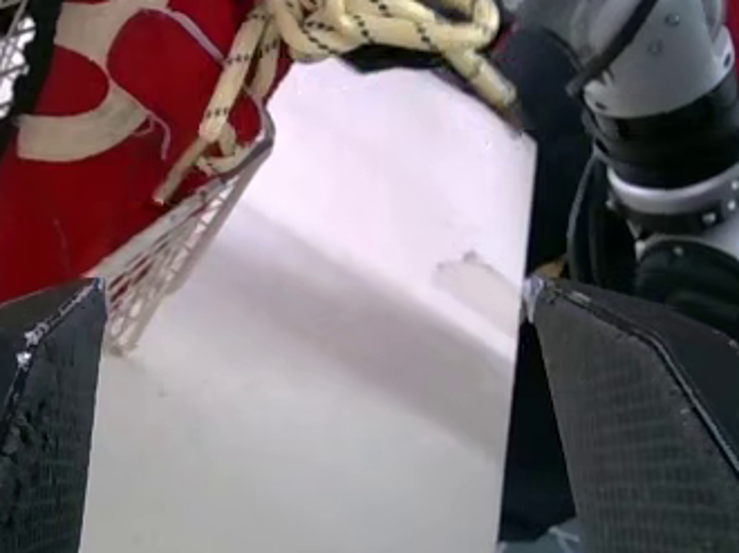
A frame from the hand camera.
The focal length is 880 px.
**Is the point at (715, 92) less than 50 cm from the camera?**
Yep.

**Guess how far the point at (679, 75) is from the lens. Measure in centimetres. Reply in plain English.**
In camera coordinates, the point at (679, 75) has a depth of 37.6 cm.

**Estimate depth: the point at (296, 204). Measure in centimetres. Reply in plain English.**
Relative to the camera, the point at (296, 204) sits at a depth of 48.0 cm.

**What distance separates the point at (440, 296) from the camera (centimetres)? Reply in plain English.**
The point at (440, 296) appears at a camera distance of 48.7 cm.

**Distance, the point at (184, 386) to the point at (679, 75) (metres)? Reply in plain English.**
The point at (184, 386) and the point at (679, 75) are 0.235 m apart.

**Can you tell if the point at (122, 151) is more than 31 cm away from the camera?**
Nope.

